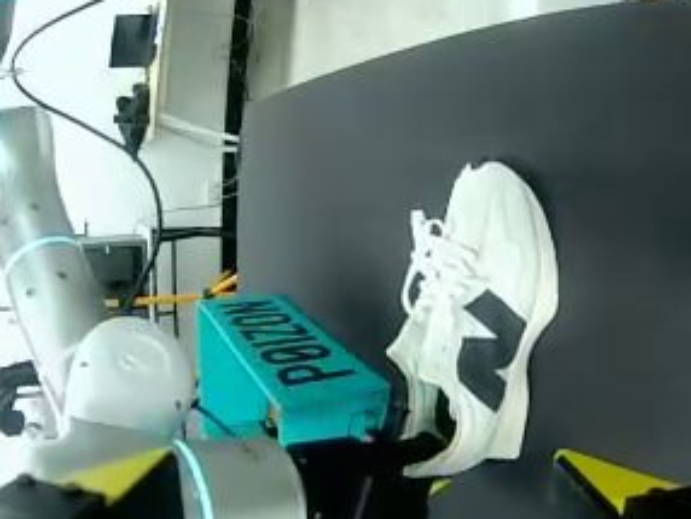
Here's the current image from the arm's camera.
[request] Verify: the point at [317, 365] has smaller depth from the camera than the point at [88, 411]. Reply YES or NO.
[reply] NO
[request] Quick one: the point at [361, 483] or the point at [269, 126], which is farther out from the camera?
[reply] Depth comparison of the point at [269, 126] and the point at [361, 483]: the farther is the point at [269, 126].
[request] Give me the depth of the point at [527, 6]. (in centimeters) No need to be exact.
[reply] The estimated depth of the point at [527, 6] from the camera is 129 centimetres.
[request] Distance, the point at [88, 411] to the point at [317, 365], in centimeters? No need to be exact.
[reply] As the crow flies, the point at [88, 411] to the point at [317, 365] is 41 centimetres.
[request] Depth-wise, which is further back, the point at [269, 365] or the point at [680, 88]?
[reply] Comparing how far the point at [269, 365] and the point at [680, 88] are from the camera, the farther is the point at [269, 365].
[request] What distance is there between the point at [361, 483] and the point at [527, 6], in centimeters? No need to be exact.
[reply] The direct distance between the point at [361, 483] and the point at [527, 6] works out to 141 centimetres.
